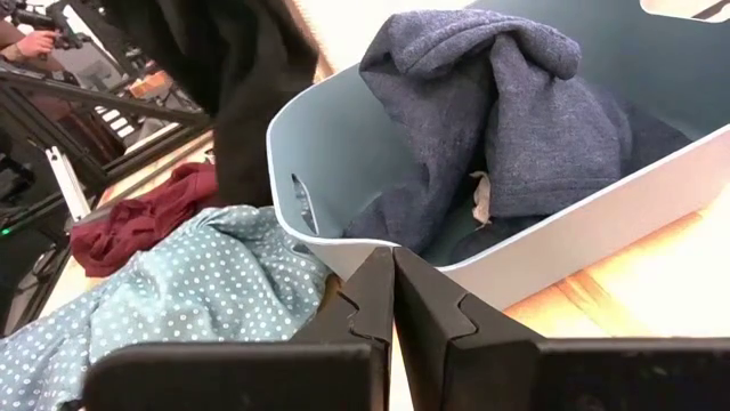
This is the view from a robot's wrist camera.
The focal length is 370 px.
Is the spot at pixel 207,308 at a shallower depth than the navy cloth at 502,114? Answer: no
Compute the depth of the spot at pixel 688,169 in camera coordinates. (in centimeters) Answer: 17.7
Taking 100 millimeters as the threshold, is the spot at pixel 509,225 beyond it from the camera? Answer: yes
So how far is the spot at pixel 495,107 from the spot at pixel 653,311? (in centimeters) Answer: 13.9
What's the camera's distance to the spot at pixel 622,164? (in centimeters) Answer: 23.3
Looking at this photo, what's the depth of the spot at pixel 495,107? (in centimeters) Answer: 20.8
